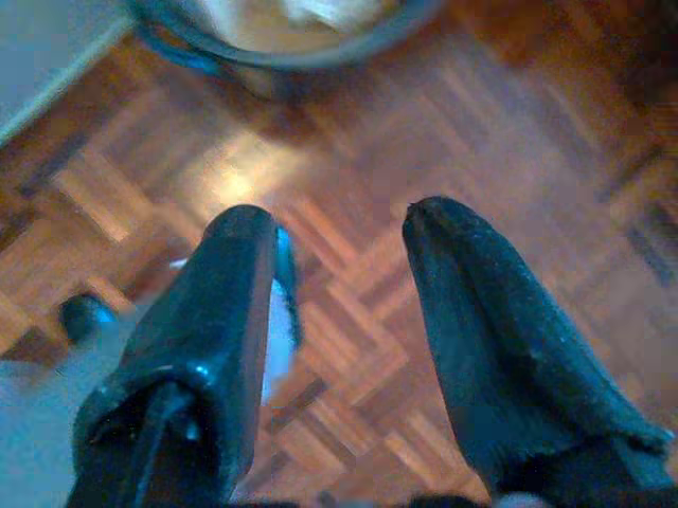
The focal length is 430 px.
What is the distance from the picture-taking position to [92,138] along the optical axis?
615mm

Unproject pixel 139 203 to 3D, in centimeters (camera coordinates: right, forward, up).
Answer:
(-29.1, 62.9, 6.6)

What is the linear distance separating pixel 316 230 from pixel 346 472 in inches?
16.06

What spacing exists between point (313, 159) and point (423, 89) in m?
0.192

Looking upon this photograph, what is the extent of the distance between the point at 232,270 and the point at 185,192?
0.606 m

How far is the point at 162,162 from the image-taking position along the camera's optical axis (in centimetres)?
62.2

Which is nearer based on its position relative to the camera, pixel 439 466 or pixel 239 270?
pixel 239 270

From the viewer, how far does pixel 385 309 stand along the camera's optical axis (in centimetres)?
67.2

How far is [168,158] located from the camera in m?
0.622

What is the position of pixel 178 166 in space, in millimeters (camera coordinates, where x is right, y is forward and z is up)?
(-231, 624, 120)

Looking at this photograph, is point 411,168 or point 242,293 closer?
point 242,293

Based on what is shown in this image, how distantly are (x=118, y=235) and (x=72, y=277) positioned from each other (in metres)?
0.096

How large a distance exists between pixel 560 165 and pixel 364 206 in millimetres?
308

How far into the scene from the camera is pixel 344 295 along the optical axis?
66.6cm

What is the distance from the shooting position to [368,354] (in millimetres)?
681

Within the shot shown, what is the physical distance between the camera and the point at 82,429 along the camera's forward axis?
63 millimetres

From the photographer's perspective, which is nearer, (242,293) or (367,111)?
(242,293)

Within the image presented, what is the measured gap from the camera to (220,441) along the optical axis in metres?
0.062

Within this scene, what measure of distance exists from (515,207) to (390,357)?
30.4cm

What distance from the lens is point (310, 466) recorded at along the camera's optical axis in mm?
707

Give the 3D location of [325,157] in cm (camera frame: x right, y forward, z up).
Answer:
(-1.6, 63.4, 13.6)
